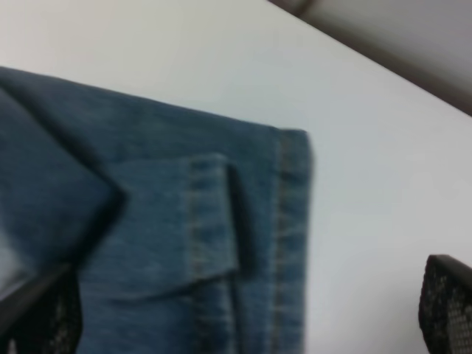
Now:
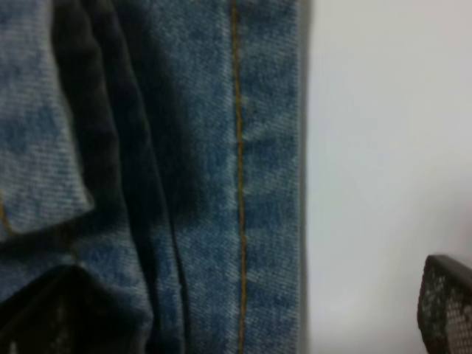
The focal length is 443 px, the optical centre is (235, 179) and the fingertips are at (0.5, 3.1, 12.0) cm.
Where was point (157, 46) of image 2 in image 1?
[241, 187]
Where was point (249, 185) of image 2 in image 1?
[282, 259]
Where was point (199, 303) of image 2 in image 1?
[250, 326]
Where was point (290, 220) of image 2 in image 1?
[301, 279]
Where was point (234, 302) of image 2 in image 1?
[269, 322]
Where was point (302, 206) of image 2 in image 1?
[307, 272]
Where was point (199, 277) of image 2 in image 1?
[251, 310]
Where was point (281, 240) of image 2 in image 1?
[296, 289]
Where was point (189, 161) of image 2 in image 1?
[251, 248]
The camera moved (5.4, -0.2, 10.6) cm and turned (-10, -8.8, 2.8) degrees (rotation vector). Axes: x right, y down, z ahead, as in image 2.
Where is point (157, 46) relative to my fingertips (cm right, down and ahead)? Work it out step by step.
Same point in image 1: (241, 187)
Lens distortion: small
With the camera's turn undone = (241, 187) rotated by (10, 8.8, -2.8) degrees = (309, 107)
Shift in x = 309 − 157 = 152 px
Pixels from centre = 309 − 235 = 74 px
Depth = (focal length × move right − pixels from centre × move ahead) ÷ shift = (443 × 5.4 − 74 × 10.6) ÷ 152 = (2392.2 − 784.4) ÷ 152 = 1607.8 ÷ 152 = 10.6 cm
Right of the camera = (x − centre x) × depth ÷ focal length = (157 − 235) × 10.6 ÷ 443 = -1.9 cm
Down from the camera = (y − centre y) × depth ÷ focal length = (46 − 179) × 10.6 ÷ 443 = -3.2 cm
From the fingertips = (right, down, depth) − fingertips = (-1.9, -3.2, 10.6) − (0.5, 3.1, 12.0) = (-2.4, -6.3, -1.4) cm
Between the fingers? no
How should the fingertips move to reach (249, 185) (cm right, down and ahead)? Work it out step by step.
Same point in image 1: (282, 259)
Lens distortion: small
With the camera's turn undone = (282, 259) rotated by (10, 8.8, -2.8) degrees = (353, 178)
Shift in x = 353 − 249 = 104 px
Pixels from centre = 353 − 235 = 118 px
Depth = (focal length × move right − pixels from centre × move ahead) ÷ shift = (443 × 5.4 − 118 × 10.6) ÷ 104 = (2392.2 − 1250.8) ÷ 104 = 1141.4 ÷ 104 = 11.0 cm
Right of the camera = (x − centre x) × depth ÷ focal length = (249 − 235) × 11.0 ÷ 443 = 0.3 cm
Down from the camera = (y − centre y) × depth ÷ focal length = (185 − 179) × 11.0 ÷ 443 = 0.1 cm
From the fingertips = (right, down, depth) − fingertips = (0.3, 0.1, 11.0) − (0.5, 3.1, 12.0) = (-0.2, -3.0, -1.0) cm
Between the fingers? no
